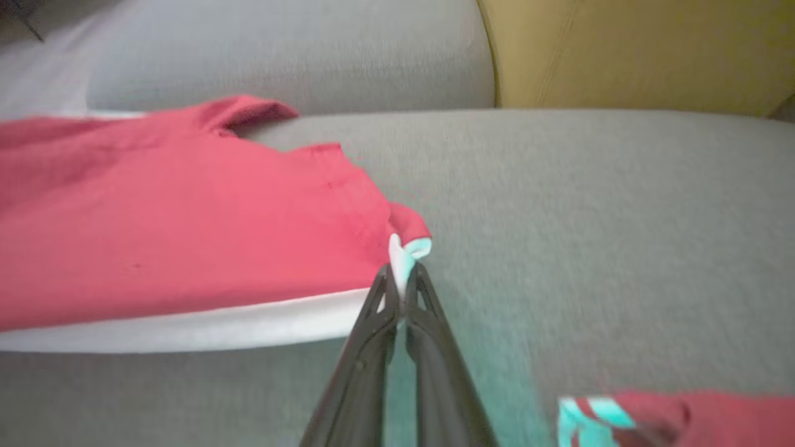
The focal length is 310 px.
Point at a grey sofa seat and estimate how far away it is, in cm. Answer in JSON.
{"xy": [354, 54], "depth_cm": 34.7}
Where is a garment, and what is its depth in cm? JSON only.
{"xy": [169, 219], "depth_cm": 16.8}
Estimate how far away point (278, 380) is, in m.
0.134
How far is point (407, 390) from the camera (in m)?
0.129
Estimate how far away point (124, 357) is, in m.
0.143
